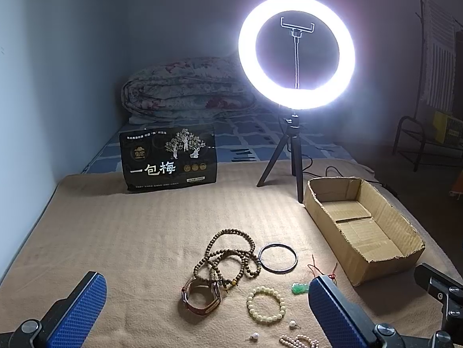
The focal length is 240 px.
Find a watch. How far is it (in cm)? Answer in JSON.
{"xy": [202, 299], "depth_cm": 34.5}
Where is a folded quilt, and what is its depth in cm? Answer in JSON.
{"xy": [184, 88], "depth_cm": 113.6}
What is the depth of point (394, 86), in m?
1.400
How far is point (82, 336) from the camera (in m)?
0.079
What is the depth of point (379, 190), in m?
0.579
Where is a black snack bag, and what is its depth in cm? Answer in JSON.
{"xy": [169, 160], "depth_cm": 58.6}
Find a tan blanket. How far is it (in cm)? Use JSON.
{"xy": [133, 241], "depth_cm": 45.4}
